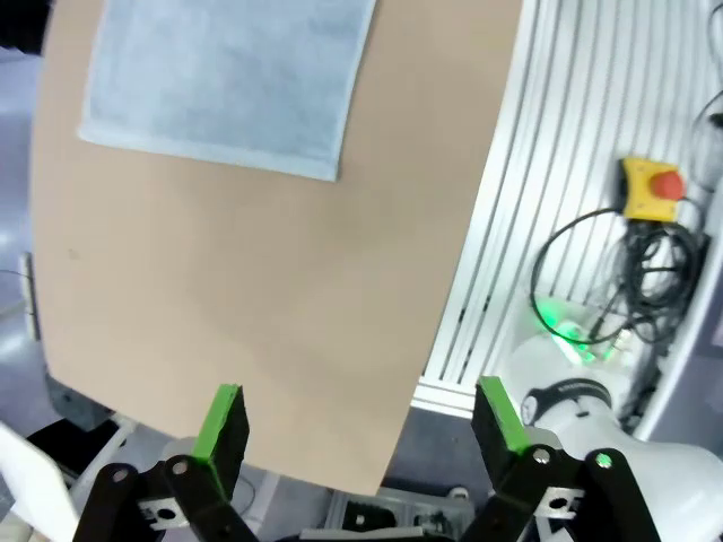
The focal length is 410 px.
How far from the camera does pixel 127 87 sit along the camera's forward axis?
0.394m

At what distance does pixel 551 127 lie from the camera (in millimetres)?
477

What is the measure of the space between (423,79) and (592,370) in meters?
0.419

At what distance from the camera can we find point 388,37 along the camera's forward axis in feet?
1.148

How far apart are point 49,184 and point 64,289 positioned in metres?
0.159

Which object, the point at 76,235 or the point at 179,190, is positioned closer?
the point at 179,190

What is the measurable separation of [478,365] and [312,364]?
0.903 feet

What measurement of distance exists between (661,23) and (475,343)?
0.582m

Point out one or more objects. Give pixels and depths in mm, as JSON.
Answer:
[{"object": "yellow stop button box", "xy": [650, 188], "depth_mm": 424}]

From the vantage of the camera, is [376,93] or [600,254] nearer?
[376,93]

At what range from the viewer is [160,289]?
1.570 ft

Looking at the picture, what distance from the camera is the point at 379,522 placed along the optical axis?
58.50 inches

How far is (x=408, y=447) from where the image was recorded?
63.30 inches

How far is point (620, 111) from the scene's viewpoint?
0.453 meters

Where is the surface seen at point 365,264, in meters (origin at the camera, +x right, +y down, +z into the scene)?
(0.007, -0.017, 0.432)

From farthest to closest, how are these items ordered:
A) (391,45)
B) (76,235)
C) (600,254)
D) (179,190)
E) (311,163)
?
(600,254)
(76,235)
(179,190)
(311,163)
(391,45)

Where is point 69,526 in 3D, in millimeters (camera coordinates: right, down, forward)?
(-845, 719, 819)

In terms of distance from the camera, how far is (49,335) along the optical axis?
54.6 centimetres
